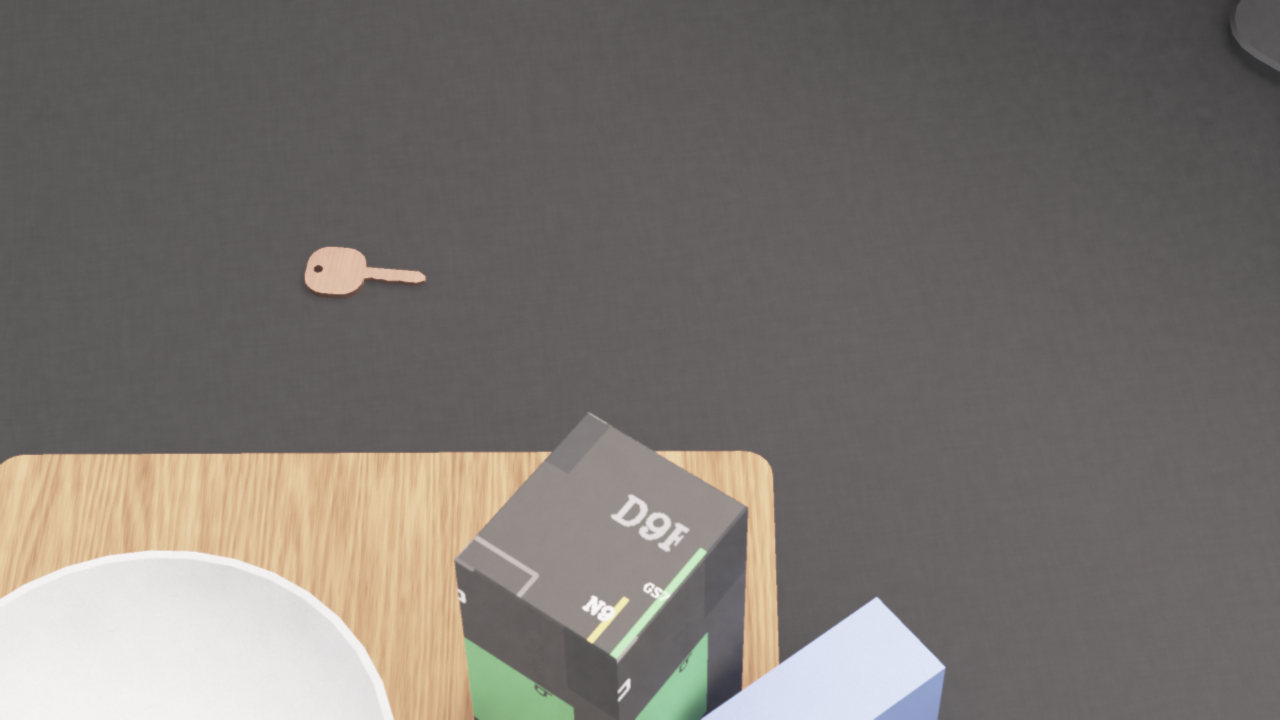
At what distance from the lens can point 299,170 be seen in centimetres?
113.4

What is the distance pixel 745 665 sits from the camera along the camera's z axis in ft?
3.24

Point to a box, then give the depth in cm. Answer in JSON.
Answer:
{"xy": [606, 589], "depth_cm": 85.4}

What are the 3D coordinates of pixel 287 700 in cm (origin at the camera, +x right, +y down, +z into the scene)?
(-12.6, 12.1, 96.7)

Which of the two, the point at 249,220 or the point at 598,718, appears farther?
the point at 249,220

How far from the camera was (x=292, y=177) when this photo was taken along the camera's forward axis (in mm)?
1131

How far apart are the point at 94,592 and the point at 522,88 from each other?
310 mm

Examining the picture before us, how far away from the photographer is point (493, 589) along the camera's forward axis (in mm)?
860

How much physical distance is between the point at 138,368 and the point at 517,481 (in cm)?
16.2

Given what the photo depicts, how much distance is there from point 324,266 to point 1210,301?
1.171 ft

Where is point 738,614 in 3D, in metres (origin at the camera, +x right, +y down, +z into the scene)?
(0.033, 0.086, 0.920)

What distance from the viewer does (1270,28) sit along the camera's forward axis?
1.16m

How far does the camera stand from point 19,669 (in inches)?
38.06

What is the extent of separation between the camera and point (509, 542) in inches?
34.07

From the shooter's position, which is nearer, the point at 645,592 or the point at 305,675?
the point at 645,592

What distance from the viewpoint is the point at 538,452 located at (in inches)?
41.16

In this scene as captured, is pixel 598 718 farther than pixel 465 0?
No

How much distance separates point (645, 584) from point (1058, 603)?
21.4cm
